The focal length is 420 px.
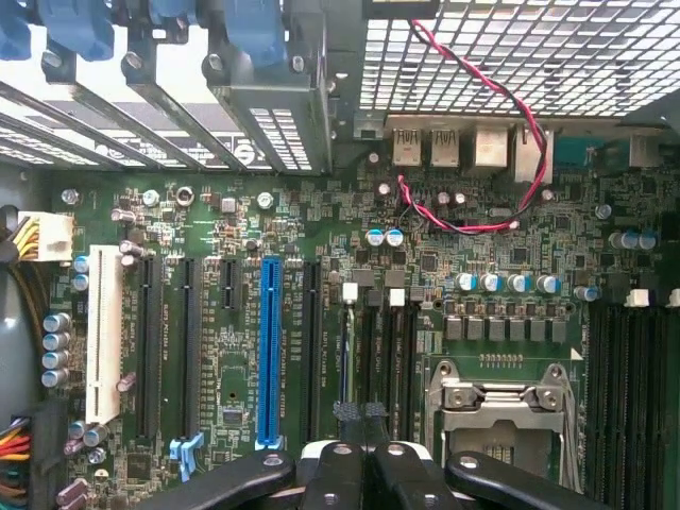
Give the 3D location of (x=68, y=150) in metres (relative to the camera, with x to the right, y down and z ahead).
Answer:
(-0.114, -0.046, 0.174)

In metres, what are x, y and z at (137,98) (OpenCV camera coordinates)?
(-0.057, -0.046, 0.118)

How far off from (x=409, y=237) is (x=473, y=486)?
0.460ft

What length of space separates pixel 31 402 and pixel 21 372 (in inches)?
0.66

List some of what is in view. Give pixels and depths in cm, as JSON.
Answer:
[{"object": "empty processor socket", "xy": [500, 409], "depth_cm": 20.5}]

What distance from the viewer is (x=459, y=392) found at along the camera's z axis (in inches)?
8.07

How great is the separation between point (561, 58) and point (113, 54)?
12.5 centimetres

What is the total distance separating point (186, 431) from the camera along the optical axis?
8.11 inches

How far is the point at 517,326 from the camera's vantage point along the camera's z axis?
0.674ft

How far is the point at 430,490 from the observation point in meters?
0.080

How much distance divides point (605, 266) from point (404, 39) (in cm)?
16.5

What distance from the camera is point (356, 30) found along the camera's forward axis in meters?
0.110

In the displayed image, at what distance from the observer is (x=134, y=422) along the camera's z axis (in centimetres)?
21.4

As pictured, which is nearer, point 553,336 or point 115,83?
point 115,83

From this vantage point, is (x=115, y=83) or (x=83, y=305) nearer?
(x=115, y=83)

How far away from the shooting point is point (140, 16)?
100 millimetres

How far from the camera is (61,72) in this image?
0.344 ft
